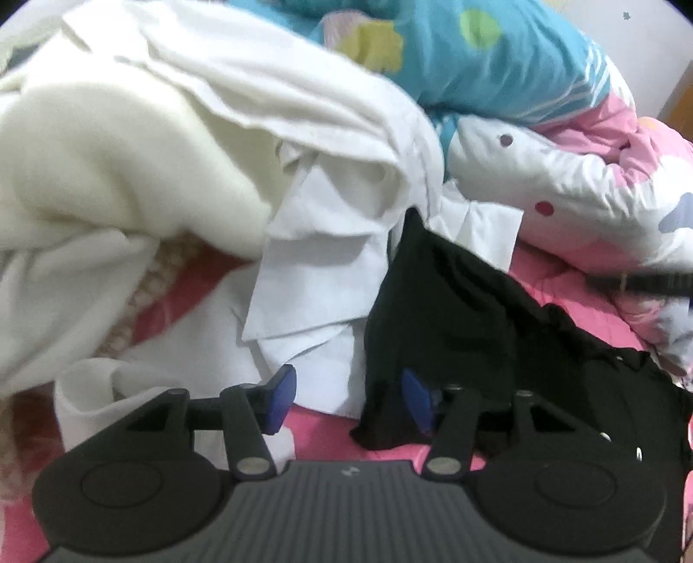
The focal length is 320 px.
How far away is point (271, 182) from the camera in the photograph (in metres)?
0.174

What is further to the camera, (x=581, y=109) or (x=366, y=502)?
(x=581, y=109)

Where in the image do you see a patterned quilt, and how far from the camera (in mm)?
(563, 173), 249 mm

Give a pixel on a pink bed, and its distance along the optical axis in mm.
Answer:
[321,422], 179 mm

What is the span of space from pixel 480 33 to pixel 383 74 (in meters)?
0.112

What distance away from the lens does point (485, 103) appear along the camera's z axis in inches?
11.72

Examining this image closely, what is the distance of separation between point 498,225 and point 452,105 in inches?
6.48

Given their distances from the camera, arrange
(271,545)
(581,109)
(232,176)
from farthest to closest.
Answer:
(581,109) > (232,176) > (271,545)

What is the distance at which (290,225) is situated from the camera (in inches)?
6.39

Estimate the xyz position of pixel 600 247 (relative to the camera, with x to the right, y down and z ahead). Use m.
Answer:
(0.288, -0.056, 0.284)

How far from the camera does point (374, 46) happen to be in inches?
9.39

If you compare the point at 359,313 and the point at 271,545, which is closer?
the point at 271,545

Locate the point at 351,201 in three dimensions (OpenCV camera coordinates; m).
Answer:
(0.001, -0.052, 0.175)

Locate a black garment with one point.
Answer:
[455, 303]

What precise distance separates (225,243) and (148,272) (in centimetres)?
4.8

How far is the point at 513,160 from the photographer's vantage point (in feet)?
0.895

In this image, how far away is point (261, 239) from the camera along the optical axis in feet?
0.573

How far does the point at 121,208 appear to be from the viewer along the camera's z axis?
4.88 inches

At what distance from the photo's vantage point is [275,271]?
17.2cm

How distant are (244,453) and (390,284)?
14.1cm
